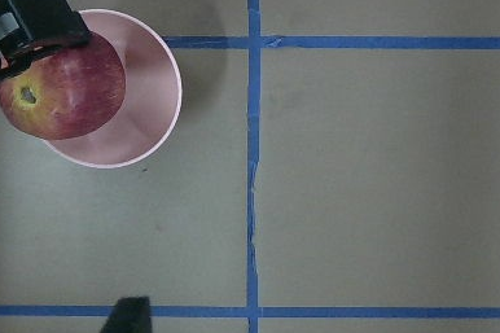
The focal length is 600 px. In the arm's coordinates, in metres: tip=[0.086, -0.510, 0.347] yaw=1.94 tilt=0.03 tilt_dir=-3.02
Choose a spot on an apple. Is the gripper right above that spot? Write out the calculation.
Apple: at (69, 92)
Where the gripper would land: (301, 127)
Offset right in the picture ≈ -0.153 m
Offset up in the picture ≈ 0.043 m
Picture right, in the arm's axes = (cos(yaw), sin(yaw)) = (cos(1.94), sin(1.94)) = (-0.361, 0.933)
Picture up, in the arm's axes = (-sin(yaw), cos(yaw)) = (-0.933, -0.361)
Move = offset right · picture right + offset up · picture up = -0.153 · (-0.361, 0.933) + 0.043 · (-0.933, -0.361) = (0.015, -0.158) m
New position = tip + move = (0.086, -0.510) + (0.015, -0.158) = (0.101, -0.668) m
Distance to move = √(0.015² + (-0.158)²) = 0.159 m
Lined up (within 0.02 m)? 0.159 ≥ 0.02, so no
